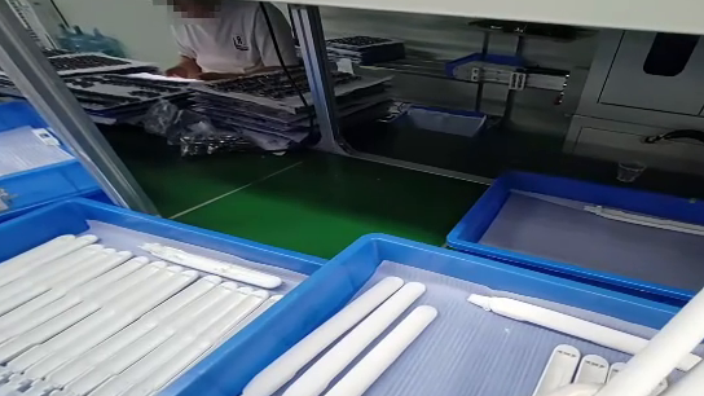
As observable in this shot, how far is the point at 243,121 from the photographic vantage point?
126.5cm

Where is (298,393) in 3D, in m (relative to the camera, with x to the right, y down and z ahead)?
(-0.057, 0.256, 0.377)

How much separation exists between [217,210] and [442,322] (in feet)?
2.899

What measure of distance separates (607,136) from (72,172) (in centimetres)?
143.9

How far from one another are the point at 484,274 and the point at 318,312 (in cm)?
22.1

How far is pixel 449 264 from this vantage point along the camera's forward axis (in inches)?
20.51

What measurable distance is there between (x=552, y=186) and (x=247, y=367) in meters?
0.717

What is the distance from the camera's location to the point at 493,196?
78.8cm

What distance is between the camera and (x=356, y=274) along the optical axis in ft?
1.760

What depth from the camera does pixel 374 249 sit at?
55.0 centimetres

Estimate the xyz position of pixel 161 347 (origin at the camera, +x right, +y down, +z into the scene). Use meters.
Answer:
(-0.250, 0.265, 0.556)

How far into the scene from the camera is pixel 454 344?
41.4 cm

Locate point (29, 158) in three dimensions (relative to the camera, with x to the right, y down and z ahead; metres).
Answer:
(-0.703, -0.093, 1.143)

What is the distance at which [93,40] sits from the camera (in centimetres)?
544.8

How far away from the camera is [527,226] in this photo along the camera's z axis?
773 mm

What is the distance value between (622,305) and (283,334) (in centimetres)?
41.1

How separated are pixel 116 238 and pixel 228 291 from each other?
31.1 cm

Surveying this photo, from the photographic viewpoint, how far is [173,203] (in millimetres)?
1110
